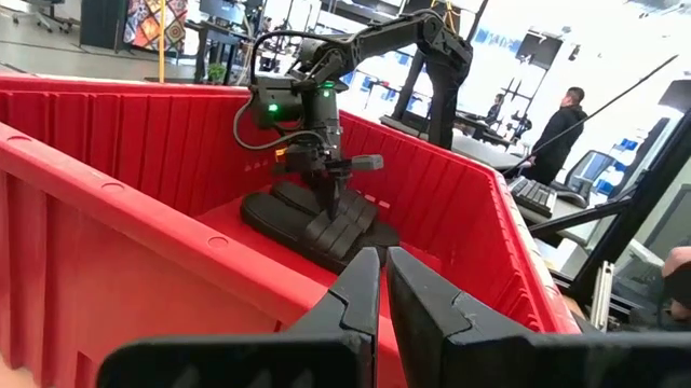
the point at 623,310 distance from viewpoint - 727 mm
the point at 566,361 depth from viewpoint - 36 mm
the point at 515,175 distance from lens - 1411 mm
straight-line distance the point at 469,298 to the point at 321,130 - 482 mm
the point at 566,361 to the point at 76,234 dist - 208 mm
the point at 76,234 depth estimate - 171 mm
the point at 321,130 camera depth - 533 mm
